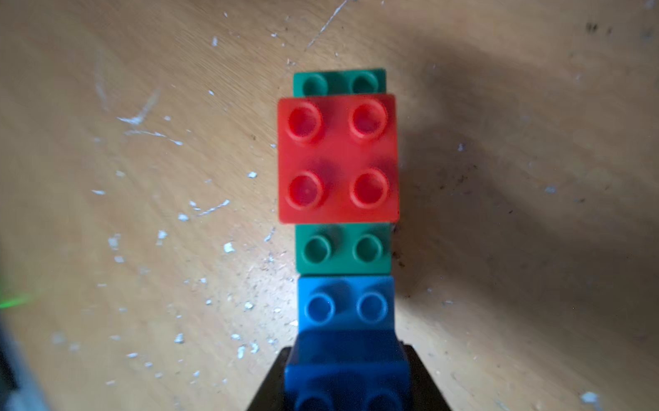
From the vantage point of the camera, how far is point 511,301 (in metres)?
0.136

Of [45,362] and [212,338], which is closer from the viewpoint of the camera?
[212,338]

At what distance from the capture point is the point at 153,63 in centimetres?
24.2

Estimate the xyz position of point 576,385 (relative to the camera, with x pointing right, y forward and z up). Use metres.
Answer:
(0.113, 0.125, -0.077)

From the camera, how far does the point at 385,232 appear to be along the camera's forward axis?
0.276 ft

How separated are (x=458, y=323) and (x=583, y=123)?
4.26 inches

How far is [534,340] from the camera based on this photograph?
131mm

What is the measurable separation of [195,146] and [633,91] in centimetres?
26.0

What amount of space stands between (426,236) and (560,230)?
61 mm

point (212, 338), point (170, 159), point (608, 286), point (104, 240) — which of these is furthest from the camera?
point (104, 240)

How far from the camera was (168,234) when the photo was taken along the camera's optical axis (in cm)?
22.6

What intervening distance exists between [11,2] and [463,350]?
1.854 ft

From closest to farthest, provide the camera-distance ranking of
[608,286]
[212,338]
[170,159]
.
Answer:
[608,286] < [212,338] < [170,159]

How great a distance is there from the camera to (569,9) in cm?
13.3

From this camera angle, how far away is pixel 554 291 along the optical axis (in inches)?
5.10

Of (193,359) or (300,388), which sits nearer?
(300,388)

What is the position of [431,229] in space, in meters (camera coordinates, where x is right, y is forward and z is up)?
(0.056, 0.152, -0.012)

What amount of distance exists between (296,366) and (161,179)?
0.215 meters

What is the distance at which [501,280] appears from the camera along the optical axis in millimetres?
138

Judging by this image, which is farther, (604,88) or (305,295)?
(604,88)

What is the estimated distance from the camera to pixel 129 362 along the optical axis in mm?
235

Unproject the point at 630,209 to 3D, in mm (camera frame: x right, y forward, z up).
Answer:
(134, 120, -2)

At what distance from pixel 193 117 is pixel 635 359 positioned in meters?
0.289
